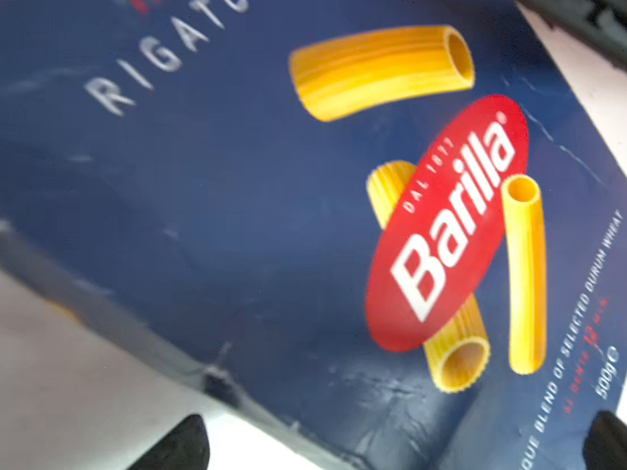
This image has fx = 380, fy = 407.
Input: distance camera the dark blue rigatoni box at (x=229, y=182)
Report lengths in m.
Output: approximately 0.090 m
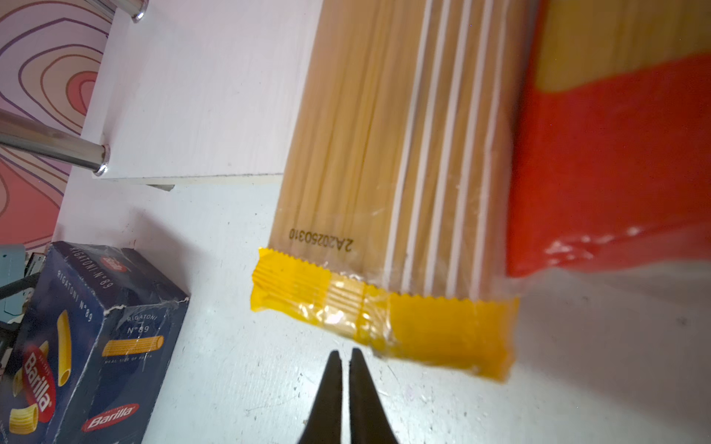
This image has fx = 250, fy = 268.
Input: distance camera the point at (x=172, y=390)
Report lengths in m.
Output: approximately 0.238 m
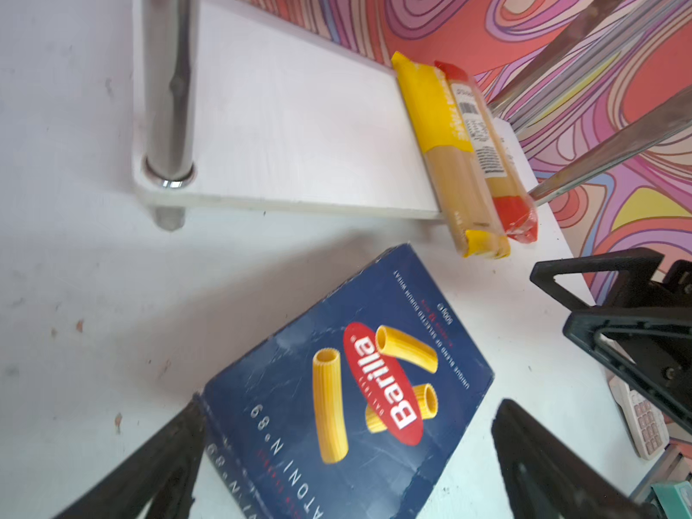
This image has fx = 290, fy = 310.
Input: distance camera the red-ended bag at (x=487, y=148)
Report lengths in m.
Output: approximately 0.389 m
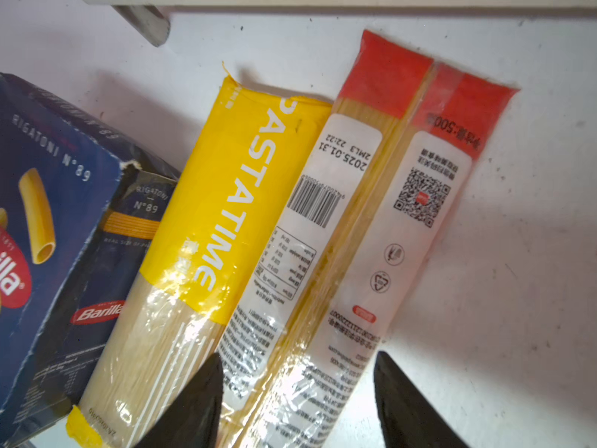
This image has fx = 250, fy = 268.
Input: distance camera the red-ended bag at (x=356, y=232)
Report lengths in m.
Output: approximately 0.134 m
